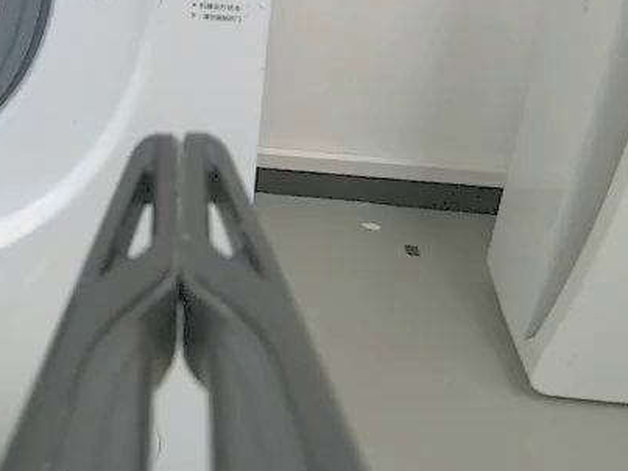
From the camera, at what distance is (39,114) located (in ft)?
1.555

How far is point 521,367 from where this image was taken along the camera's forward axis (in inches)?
35.01

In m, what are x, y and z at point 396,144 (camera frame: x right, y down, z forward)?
(0.106, -0.122, 1.043)

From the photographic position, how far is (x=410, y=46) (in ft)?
3.158

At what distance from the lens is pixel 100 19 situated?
0.437 metres

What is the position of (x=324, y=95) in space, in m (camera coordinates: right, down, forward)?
(0.014, -0.180, 0.999)

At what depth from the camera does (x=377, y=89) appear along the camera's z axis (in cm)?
99.5

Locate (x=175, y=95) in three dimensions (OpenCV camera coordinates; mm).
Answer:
(-82, -83, 448)

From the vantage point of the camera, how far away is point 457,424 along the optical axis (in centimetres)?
81.6

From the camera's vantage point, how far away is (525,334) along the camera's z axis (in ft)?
2.789

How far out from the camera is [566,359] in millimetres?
812

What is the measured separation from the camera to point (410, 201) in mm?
1097
